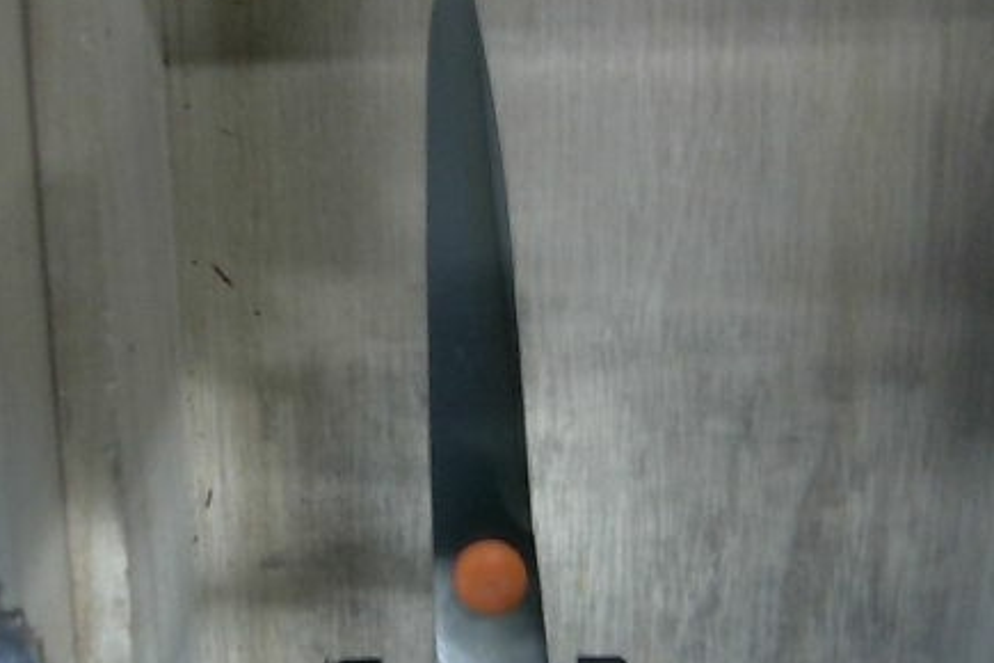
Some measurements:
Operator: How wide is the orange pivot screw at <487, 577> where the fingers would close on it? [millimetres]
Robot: 10 mm
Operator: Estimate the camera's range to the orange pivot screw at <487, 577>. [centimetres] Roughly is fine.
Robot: 15 cm
